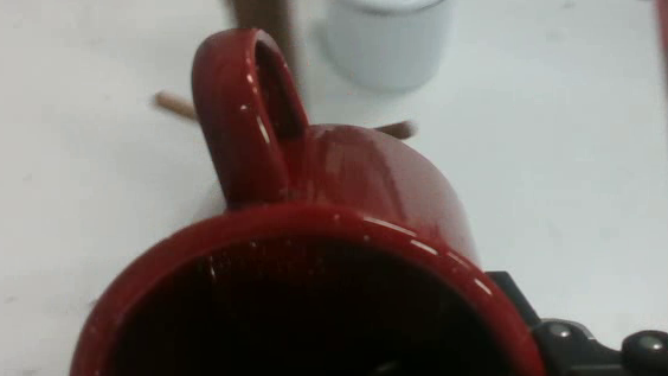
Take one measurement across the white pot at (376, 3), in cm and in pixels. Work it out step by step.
Real span ≈ 9.3 cm
Edge pixels: (327, 3), (453, 3)
Span in the image = 453 − 327 = 126 px
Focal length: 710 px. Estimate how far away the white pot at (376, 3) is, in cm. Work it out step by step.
Depth = focal length × real span ÷ span in the image = 710 × 9.3 ÷ 126 = 52.4 cm
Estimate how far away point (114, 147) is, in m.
0.56
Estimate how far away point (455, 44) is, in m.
0.63
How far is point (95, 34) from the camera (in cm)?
62.0
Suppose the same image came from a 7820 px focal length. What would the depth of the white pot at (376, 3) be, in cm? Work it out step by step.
Depth = focal length × real span ÷ span in the image = 7820 × 9.3 ÷ 126 = 577.2 cm
